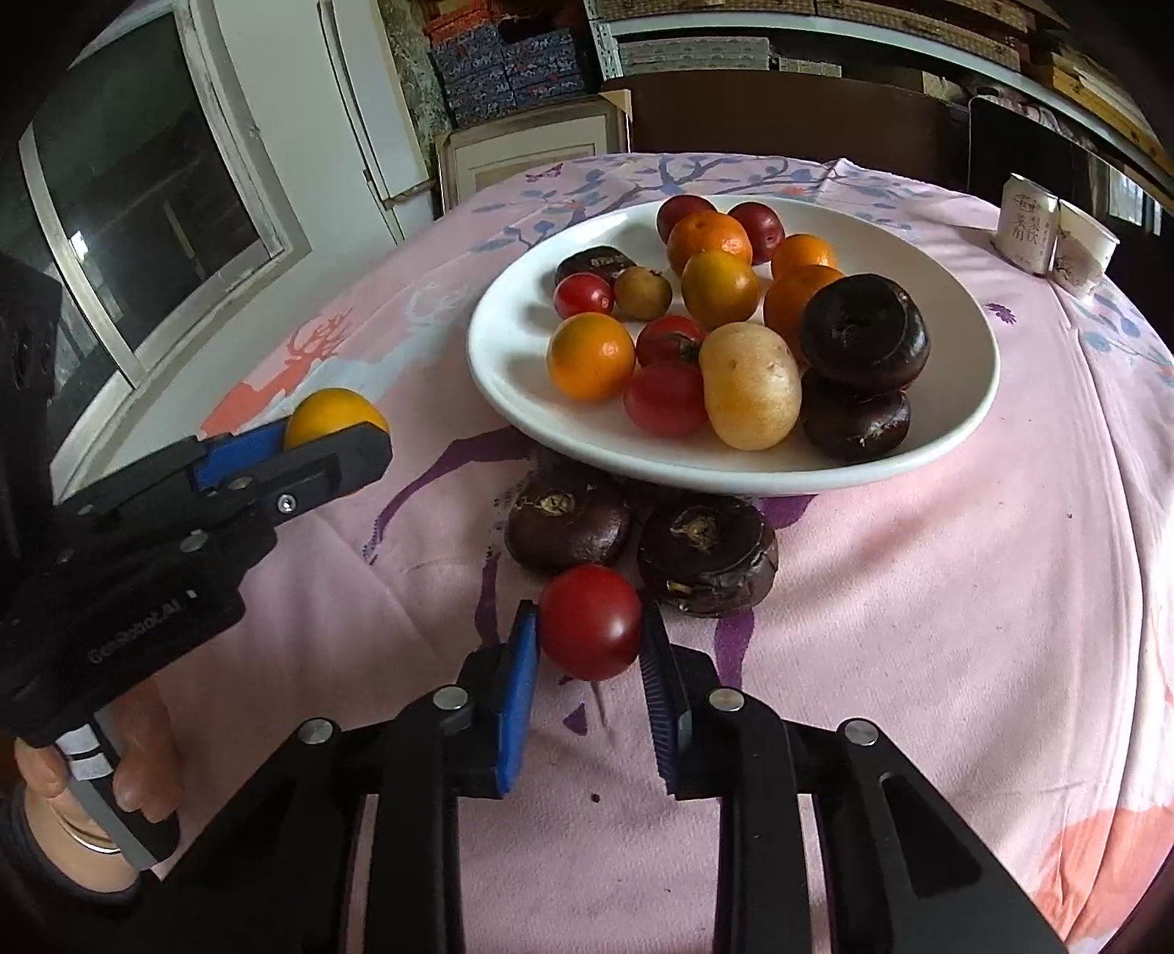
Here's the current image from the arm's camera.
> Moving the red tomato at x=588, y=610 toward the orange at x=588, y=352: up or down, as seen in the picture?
up
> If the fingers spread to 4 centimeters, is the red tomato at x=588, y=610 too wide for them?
no
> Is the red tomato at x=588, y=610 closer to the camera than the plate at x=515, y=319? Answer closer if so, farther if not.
closer
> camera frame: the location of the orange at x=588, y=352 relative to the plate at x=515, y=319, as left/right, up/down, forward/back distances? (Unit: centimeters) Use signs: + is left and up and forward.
[-3.9, -3.9, -5.8]
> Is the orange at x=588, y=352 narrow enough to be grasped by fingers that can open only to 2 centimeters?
no
